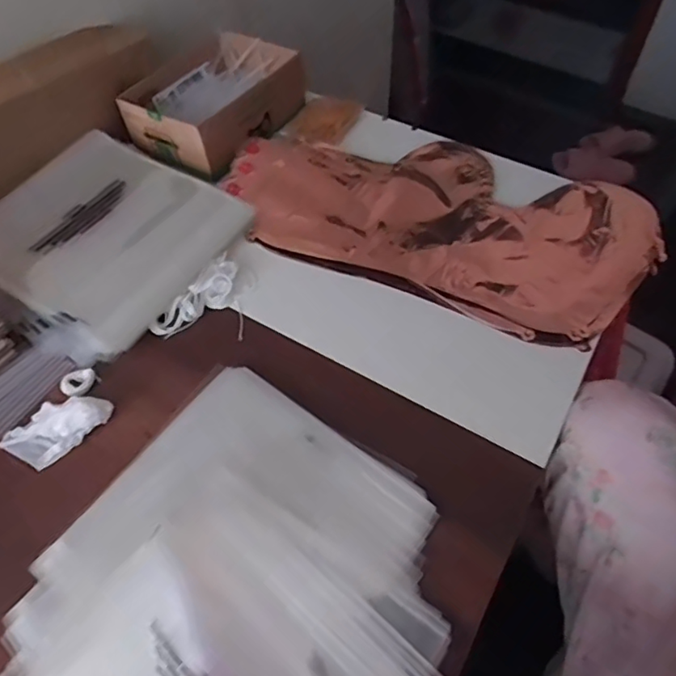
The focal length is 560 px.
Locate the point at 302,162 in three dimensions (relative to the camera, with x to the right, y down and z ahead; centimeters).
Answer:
(-3.9, -19.3, 60.9)

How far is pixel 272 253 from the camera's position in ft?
1.852

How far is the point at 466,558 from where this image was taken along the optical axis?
39.9 cm

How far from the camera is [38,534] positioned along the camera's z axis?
0.419 metres

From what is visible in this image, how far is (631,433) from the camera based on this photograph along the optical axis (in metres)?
0.425

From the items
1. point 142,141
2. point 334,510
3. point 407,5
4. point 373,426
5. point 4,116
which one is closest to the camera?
point 334,510

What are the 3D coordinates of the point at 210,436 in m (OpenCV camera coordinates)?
(-0.099, 0.076, 0.440)

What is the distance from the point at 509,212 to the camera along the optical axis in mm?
597

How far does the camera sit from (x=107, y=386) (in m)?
0.484

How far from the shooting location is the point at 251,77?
0.687 meters

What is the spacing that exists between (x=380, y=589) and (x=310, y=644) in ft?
0.184

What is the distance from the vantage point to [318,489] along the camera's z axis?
0.418 metres

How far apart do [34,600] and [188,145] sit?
0.435 metres

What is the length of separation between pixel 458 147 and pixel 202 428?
0.433m

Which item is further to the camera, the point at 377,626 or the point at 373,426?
the point at 373,426

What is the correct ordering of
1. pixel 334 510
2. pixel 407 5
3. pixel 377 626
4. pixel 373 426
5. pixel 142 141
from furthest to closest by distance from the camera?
pixel 407 5
pixel 142 141
pixel 373 426
pixel 334 510
pixel 377 626

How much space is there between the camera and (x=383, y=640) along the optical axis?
0.363m

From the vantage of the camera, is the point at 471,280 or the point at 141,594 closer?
the point at 141,594

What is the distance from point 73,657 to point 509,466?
0.331 m

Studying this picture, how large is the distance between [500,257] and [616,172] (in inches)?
62.55

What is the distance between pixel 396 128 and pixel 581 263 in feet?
0.961

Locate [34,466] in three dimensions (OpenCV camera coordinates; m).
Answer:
(-0.237, 0.100, 0.445)
